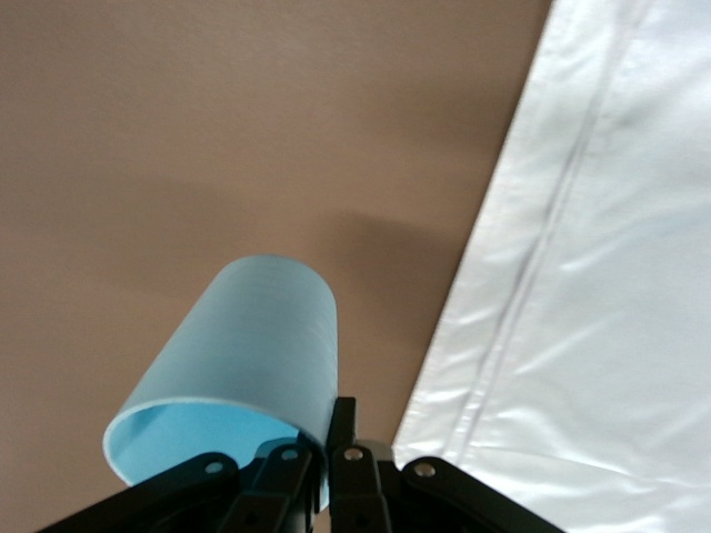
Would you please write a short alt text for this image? Black gripper grasping a pale blue cup beside white fabric.
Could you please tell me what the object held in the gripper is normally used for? Holding drinks
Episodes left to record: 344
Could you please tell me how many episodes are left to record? 344 episodes
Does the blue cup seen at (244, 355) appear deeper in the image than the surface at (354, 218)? No
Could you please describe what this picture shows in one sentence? A black robotic gripper is holding a light blue cup by its rim above a plain brown surface, with a shiny white fabric to the right.
